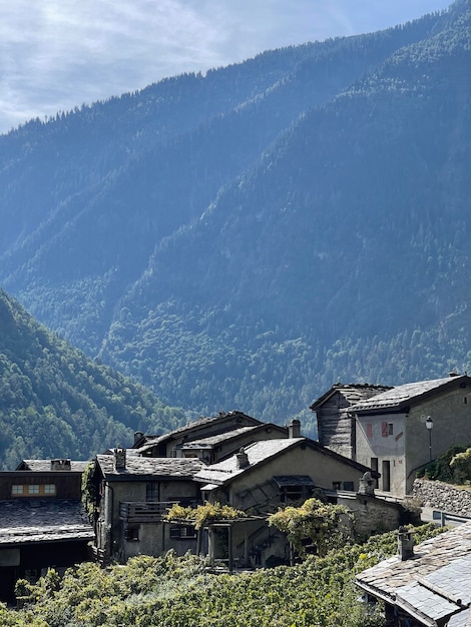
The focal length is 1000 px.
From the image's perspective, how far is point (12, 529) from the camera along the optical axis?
62.6 m

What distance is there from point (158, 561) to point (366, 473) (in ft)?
37.0

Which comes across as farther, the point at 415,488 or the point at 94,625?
the point at 415,488

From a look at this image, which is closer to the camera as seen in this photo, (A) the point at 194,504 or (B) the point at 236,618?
(B) the point at 236,618

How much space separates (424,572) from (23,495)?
48930 millimetres

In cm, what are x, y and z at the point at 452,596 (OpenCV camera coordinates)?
(500, 653, 2309)

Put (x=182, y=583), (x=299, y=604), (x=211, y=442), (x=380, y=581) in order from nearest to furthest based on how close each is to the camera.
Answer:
1. (x=380, y=581)
2. (x=299, y=604)
3. (x=182, y=583)
4. (x=211, y=442)

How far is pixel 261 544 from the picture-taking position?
5047cm

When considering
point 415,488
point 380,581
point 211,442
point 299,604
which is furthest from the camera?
point 211,442

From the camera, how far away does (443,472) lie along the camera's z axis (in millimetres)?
54531

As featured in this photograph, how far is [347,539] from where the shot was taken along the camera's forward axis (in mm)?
46156

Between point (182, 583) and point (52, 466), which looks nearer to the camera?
point (182, 583)

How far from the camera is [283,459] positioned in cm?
5359

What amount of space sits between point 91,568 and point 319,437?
26.7 meters

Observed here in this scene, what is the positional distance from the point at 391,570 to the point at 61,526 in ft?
131

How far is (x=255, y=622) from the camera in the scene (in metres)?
33.9

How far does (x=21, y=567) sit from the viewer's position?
6088 cm

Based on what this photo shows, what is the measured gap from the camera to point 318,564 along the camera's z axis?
4209cm

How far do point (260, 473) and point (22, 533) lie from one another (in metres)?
17.6

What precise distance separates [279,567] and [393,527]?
7185 mm

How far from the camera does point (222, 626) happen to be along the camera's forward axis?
113ft

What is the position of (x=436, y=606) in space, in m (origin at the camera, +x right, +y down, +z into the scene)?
(4.66, 6.80, 23.23)

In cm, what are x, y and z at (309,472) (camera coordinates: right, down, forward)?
(399, 861, 5428)
